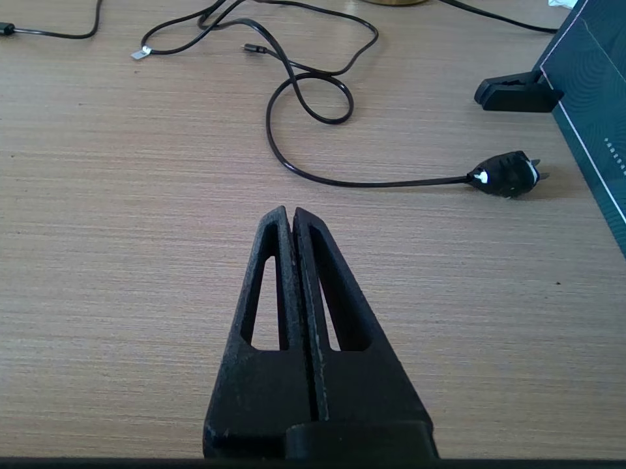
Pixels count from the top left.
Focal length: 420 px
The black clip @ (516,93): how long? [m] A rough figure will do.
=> 0.08 metres.
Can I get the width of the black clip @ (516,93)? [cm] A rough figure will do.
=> 4 centimetres.
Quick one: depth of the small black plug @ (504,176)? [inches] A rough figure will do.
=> 13 inches.
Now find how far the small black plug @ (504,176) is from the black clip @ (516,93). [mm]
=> 113 millimetres.
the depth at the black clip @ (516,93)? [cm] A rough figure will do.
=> 39 centimetres.
